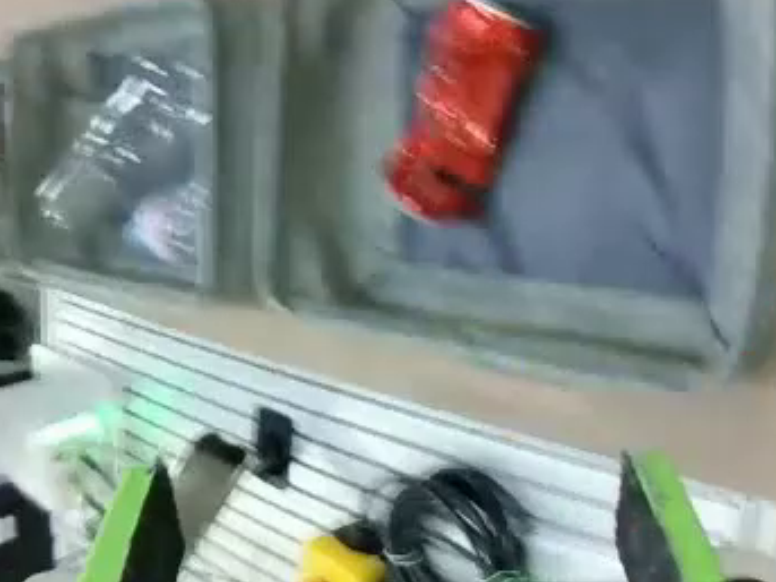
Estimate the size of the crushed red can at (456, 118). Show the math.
Physical span ≈ 12.1 cm
Edge pixels: (422, 215), (497, 6)
Span in the image = sqrt((497 - 422)^2 + (215 - 6)^2) = 222 px
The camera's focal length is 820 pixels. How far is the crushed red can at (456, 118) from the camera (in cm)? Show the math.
Distance from the camera = focal length * physical span / span in the image = 820 * 12.1 / 222 = 44.7 cm
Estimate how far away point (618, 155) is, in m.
0.416
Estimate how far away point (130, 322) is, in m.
1.010
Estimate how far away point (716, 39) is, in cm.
37.3
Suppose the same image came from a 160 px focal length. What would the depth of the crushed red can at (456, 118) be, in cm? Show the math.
Distance from the camera = focal length * physical span / span in the image = 160 * 12.1 / 222 = 8.7 cm
